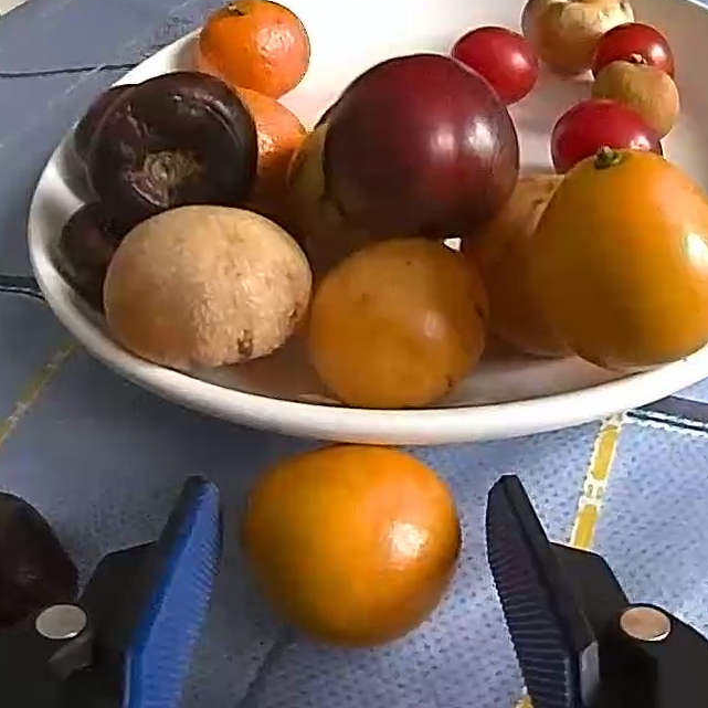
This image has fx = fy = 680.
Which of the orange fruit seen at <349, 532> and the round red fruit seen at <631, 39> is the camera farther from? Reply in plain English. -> Of the orange fruit seen at <349, 532> and the round red fruit seen at <631, 39>, the more remote from the camera is the round red fruit.
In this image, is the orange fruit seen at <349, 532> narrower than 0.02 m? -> No
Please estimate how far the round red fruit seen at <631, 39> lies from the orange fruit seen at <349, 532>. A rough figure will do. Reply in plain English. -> From the round red fruit seen at <631, 39> to the orange fruit seen at <349, 532> it is 0.20 m.
